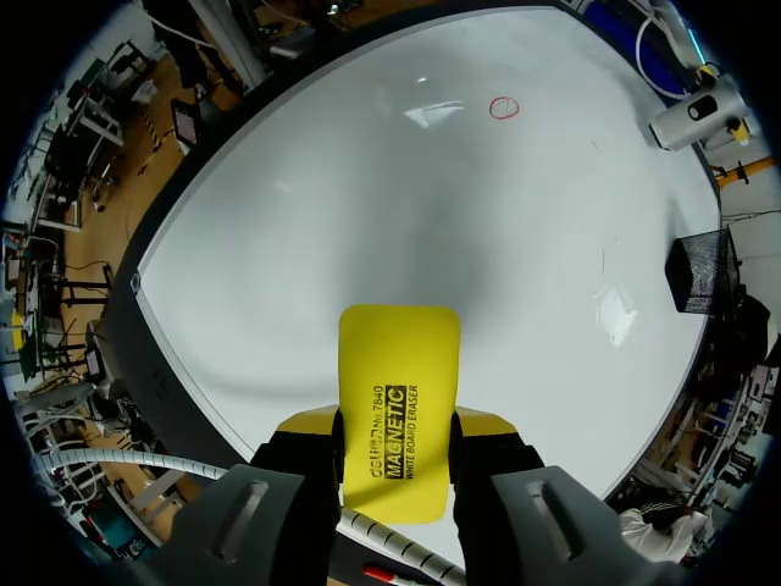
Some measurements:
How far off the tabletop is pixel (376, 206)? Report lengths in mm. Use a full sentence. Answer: Relative to the tabletop, the height of pixel (376, 206) is 0 mm.
